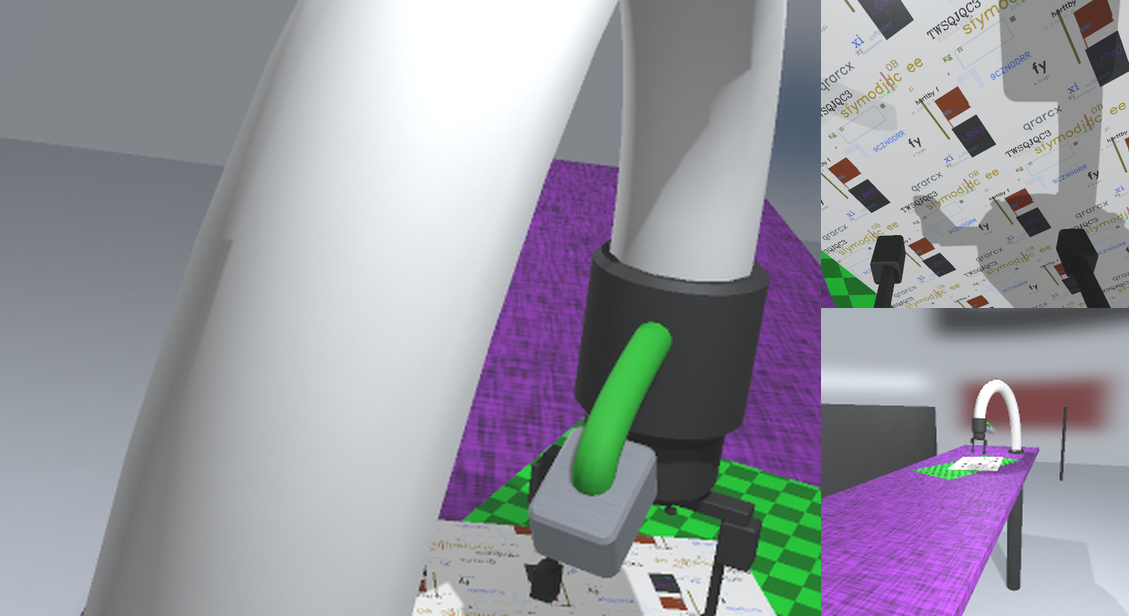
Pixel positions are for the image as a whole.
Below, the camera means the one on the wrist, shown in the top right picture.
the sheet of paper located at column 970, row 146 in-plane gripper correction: left: 0.002 m, up: 0.022 m
